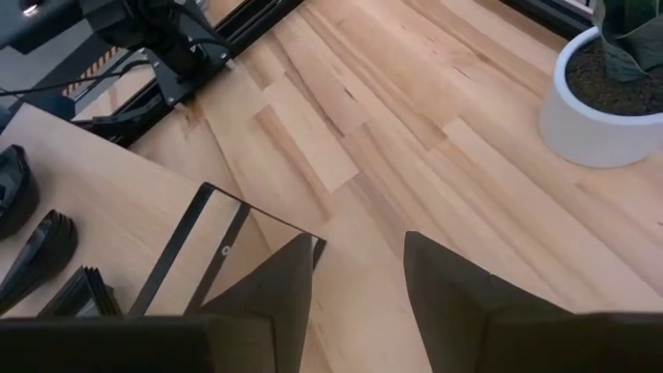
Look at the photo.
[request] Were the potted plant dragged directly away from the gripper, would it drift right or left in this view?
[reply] right
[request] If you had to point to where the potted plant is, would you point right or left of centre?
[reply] right
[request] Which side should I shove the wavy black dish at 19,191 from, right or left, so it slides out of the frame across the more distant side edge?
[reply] left
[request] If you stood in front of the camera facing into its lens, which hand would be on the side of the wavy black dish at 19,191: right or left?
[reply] right
